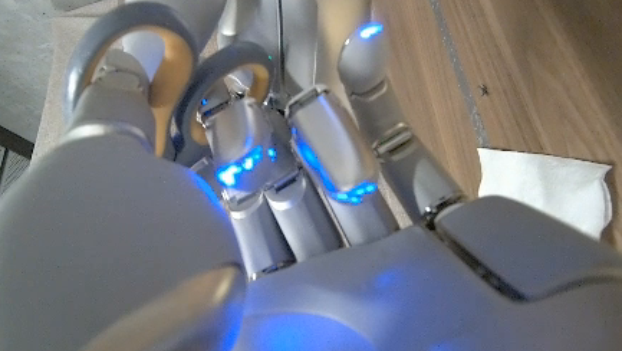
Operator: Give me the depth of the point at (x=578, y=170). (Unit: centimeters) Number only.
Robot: 22.6
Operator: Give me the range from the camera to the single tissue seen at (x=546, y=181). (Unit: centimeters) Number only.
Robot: 25.6
